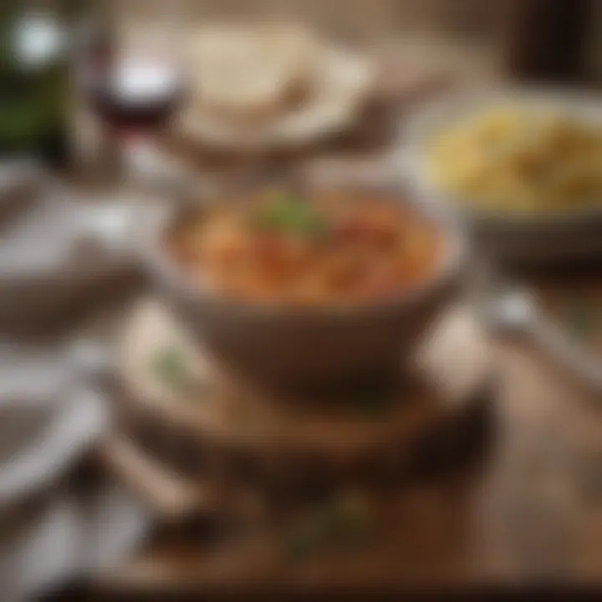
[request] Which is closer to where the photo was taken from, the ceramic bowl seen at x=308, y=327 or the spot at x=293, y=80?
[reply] The ceramic bowl seen at x=308, y=327.
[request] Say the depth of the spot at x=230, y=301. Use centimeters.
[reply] 104.4 cm.
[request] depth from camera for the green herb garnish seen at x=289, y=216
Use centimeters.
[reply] 108.9 cm.
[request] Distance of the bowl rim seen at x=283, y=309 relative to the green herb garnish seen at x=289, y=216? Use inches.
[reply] 2.8 in.
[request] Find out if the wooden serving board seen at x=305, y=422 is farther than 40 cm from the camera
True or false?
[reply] True.
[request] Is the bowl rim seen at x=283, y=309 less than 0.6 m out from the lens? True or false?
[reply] False.
